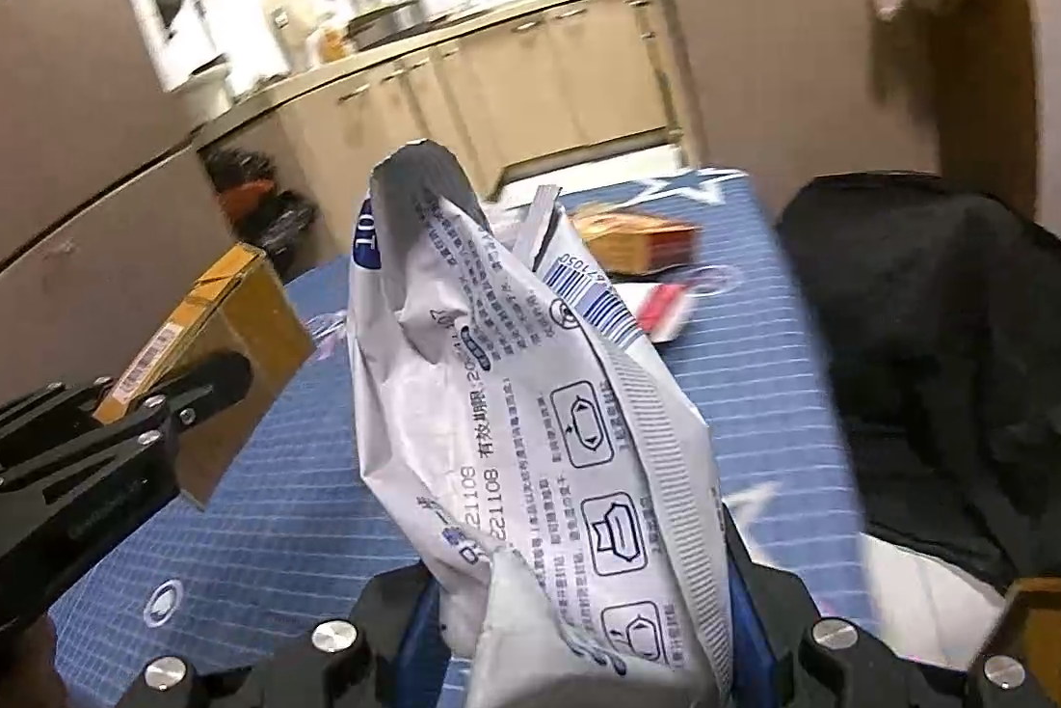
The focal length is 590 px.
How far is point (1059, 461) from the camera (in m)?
0.559
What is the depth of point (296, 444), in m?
0.381
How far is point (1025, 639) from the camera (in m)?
0.372
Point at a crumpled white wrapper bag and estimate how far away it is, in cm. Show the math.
Location: (542, 437)
Opposite edges: (383, 509), (700, 413)
Apparent span = √((700 − 383)² + (509 − 413)²) = 331 px
Physical span ≈ 5.6 cm
Distance = focal length × physical span / apparent span = 590 × 5.6 / 331 = 10.0 cm
